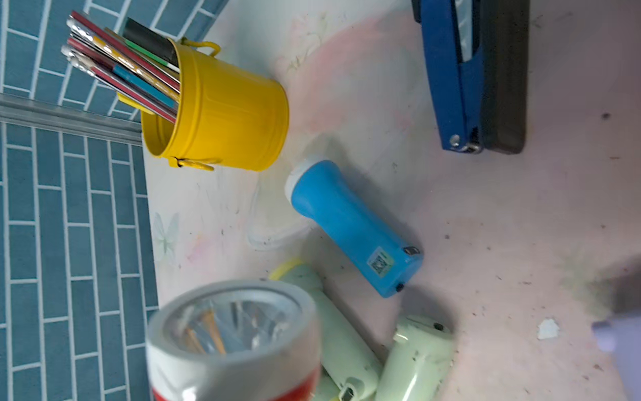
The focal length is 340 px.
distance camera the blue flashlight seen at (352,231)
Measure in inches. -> roughly 10.1 inches
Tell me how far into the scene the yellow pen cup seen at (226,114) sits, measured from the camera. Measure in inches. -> roughly 12.4 inches
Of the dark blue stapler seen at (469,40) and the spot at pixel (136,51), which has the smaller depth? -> the dark blue stapler seen at (469,40)
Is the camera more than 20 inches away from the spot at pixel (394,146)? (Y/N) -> N
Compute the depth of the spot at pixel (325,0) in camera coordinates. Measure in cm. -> roughly 34.2 centimeters
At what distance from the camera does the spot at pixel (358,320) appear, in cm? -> roughly 28.7 centimeters
